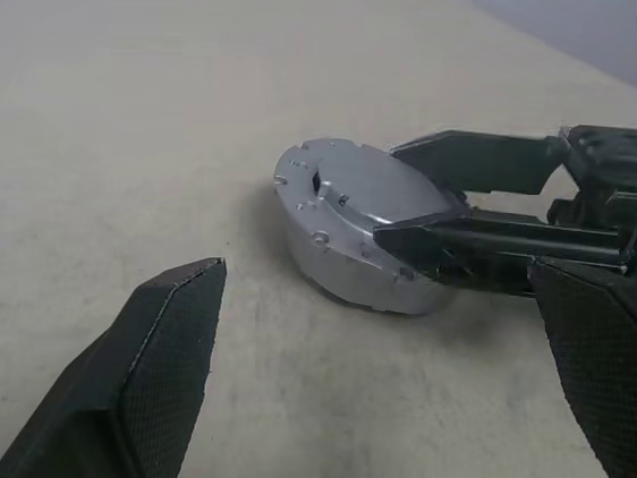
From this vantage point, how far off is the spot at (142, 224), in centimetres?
About 19.1 centimetres.
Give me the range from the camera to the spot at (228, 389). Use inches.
Around 5.7 inches.
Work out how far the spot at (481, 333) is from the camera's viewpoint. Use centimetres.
I'd say 18.4 centimetres.
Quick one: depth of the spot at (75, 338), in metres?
I'd say 0.148 metres.
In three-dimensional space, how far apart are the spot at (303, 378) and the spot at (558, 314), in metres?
Approximately 0.090 metres.
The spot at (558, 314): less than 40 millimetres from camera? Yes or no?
No.
